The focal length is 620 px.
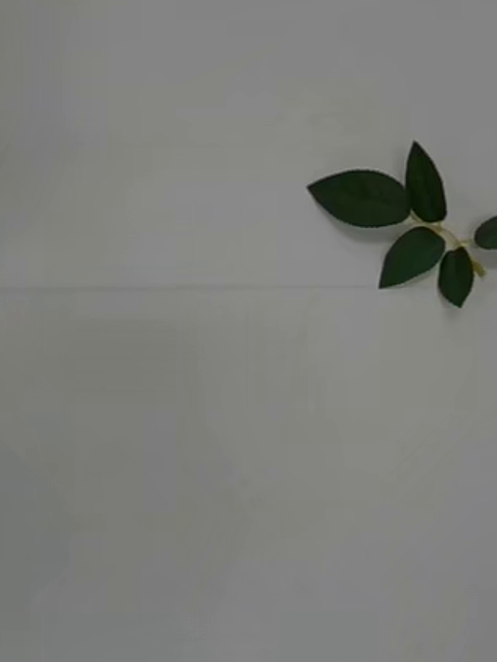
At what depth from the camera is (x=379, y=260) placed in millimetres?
445

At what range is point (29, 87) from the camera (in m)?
0.487

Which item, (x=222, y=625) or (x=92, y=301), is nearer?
(x=222, y=625)

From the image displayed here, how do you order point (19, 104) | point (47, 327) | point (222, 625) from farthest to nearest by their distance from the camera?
1. point (19, 104)
2. point (47, 327)
3. point (222, 625)

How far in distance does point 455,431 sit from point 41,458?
270 mm

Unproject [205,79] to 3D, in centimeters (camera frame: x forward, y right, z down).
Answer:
(49.1, -3.5, -20.3)

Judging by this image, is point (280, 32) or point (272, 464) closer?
point (272, 464)

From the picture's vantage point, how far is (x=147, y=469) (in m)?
0.399

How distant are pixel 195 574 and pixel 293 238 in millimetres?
236

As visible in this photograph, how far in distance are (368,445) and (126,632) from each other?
187 millimetres

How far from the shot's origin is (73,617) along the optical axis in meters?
0.372

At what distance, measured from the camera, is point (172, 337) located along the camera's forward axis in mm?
426

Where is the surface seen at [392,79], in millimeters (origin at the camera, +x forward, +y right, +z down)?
(494, 116, -204)

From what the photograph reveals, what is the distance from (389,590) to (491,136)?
0.342 m

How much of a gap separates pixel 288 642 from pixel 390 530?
0.297 feet

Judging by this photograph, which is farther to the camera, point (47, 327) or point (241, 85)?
point (241, 85)

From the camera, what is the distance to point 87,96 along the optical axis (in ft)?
1.591

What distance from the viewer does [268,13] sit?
0.513 m

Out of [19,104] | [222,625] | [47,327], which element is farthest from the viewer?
[19,104]

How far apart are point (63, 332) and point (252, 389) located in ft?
0.445

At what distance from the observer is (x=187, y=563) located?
382mm

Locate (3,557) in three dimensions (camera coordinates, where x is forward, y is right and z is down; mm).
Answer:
(382, -151, 140)

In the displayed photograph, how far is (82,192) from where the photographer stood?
0.459 m
